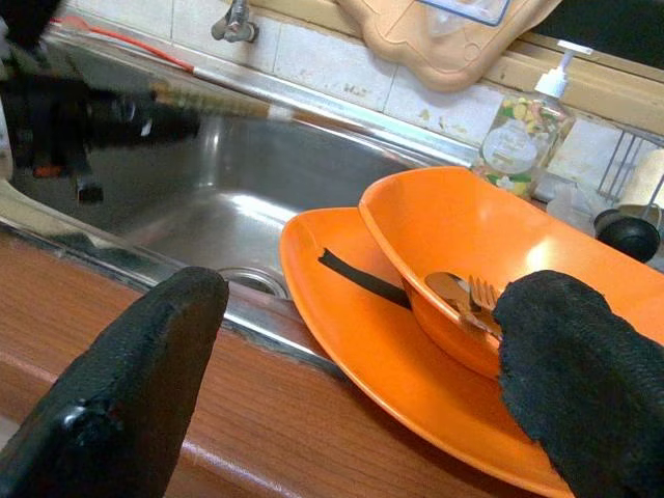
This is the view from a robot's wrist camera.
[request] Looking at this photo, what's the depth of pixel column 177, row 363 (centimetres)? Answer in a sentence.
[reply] The scene depth at pixel column 177, row 363 is 7.4 cm.
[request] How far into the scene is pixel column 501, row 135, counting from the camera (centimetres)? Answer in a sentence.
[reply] The z-distance from the camera to pixel column 501, row 135 is 47.4 cm.
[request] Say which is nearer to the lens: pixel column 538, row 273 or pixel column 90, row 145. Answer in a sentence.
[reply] Pixel column 538, row 273 and pixel column 90, row 145 differ in depth, and the closer of them is pixel column 538, row 273.
